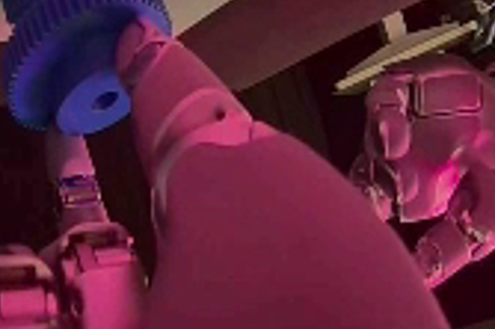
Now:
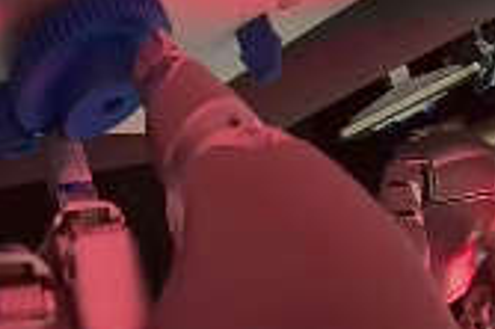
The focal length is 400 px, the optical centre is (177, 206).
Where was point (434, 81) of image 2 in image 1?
[431, 37]
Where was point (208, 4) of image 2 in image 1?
out of view
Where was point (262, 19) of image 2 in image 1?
out of view
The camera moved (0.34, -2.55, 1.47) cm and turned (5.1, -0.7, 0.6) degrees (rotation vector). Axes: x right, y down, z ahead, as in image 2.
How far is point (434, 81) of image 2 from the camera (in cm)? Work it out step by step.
In image 1: (431, 37)
Lens distortion: too large to triangulate
Depth by eye ≈ 126.2 cm
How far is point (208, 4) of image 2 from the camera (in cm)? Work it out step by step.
In image 1: out of view, so can't triangulate
Depth by eye ≈ 15.9 cm
